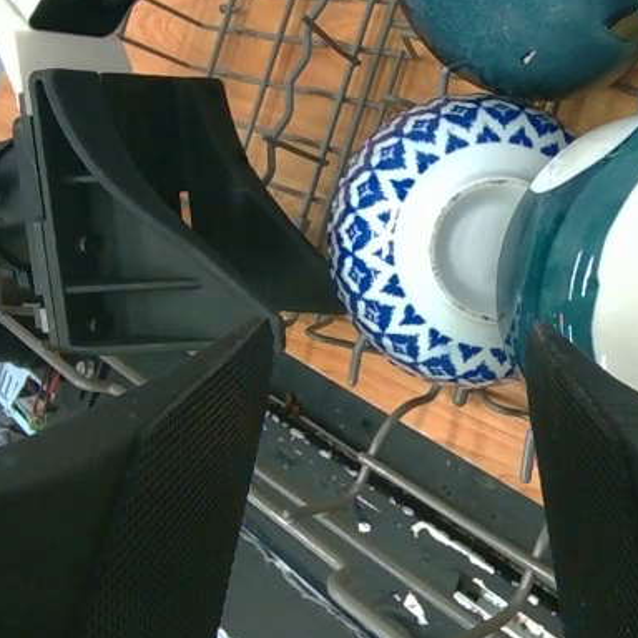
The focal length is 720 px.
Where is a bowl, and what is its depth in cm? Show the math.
Position in the image: (439, 173)
Opposite edges: (402, 366), (468, 96)
Size in the image = sqrt((468 - 402)**2 + (366 - 96)**2) = 278 px
Physical size ~ 10.0 cm
Distance from the camera = focal length * physical size / size in the image = 720 * 10.0 / 278 = 25.9 cm
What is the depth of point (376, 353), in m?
0.363
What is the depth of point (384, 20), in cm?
39.0
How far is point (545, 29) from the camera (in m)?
0.241
